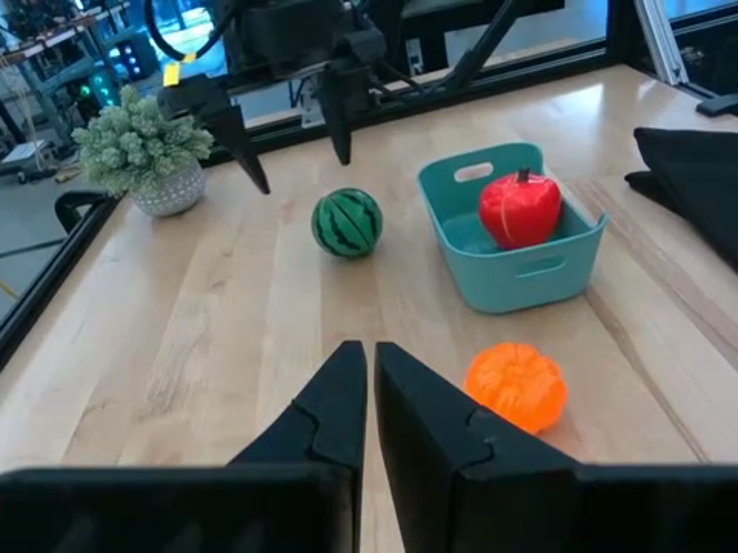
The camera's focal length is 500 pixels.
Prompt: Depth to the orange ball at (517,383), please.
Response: Approx. 26.4 cm.

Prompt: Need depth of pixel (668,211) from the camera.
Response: Approx. 41.5 cm.

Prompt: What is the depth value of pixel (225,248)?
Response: Approx. 51.8 cm.

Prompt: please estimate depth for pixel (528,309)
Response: Approx. 35.6 cm.

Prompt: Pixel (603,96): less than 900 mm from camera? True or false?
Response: True.

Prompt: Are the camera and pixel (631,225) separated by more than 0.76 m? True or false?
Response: False.

